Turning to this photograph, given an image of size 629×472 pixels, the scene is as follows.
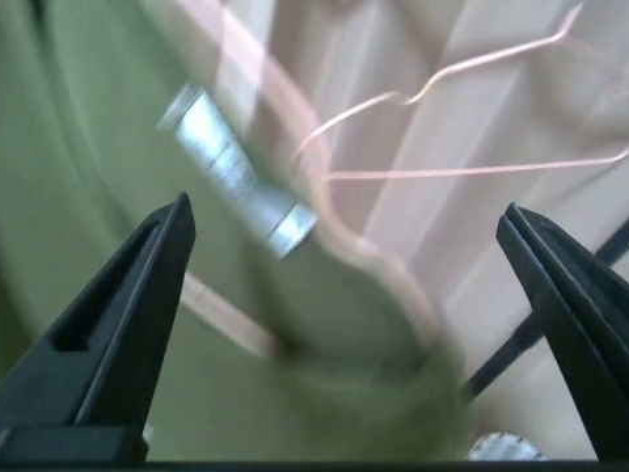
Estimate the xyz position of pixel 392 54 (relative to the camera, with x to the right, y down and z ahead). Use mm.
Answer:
(108, -250, 579)

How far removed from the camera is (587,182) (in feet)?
1.79

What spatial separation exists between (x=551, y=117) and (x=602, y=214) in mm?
154

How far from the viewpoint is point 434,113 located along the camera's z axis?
1.954 feet

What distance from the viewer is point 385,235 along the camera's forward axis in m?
0.75

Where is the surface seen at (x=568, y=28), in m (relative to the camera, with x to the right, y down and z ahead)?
(0.287, -0.235, 0.469)

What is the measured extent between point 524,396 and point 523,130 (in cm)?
46.4

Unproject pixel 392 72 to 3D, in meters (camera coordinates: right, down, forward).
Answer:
(0.111, -0.230, 0.594)

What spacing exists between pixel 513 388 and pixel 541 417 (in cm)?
6.4

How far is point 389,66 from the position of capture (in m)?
0.59

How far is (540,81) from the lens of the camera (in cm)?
51.1

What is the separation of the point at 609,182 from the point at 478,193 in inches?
6.46

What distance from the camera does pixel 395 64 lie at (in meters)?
0.58

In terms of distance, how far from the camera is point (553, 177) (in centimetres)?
56.3

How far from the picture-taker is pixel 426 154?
0.64 meters

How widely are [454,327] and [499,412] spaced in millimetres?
179

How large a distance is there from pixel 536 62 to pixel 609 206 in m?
0.22

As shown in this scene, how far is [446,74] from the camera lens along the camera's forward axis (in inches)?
21.91
